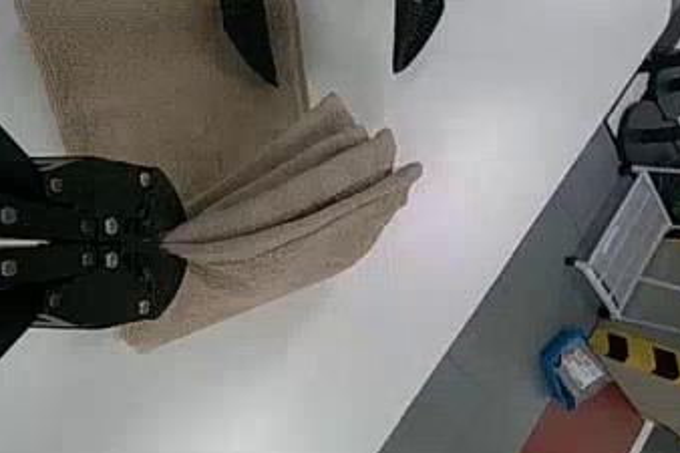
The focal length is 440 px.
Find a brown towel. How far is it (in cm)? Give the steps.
Location: (163, 103)
Endpoints: (51, 100), (306, 100)
Size in the image = 306 - 51 = 255 px
True size ~ 17.2 cm
Depth = focal length * true size / size in the image = 440 * 17.2 / 255 = 29.7 cm
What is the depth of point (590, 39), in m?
0.514
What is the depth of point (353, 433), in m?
0.423
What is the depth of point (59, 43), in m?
0.268
